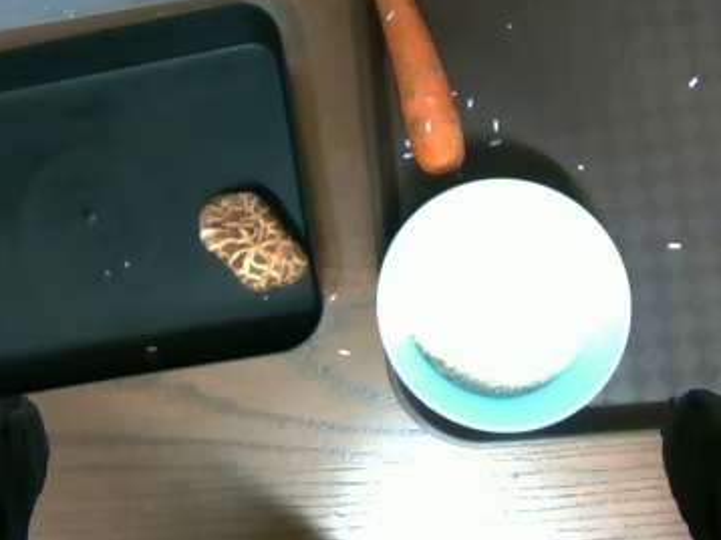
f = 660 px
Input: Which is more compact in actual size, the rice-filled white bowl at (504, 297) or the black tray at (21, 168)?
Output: The rice-filled white bowl.
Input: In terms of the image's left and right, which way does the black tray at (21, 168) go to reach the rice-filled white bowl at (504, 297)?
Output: Right.
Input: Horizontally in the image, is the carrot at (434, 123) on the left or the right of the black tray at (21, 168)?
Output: Right.
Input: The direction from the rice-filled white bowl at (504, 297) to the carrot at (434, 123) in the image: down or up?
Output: Up.
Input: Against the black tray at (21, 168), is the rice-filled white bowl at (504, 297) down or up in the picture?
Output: Down.
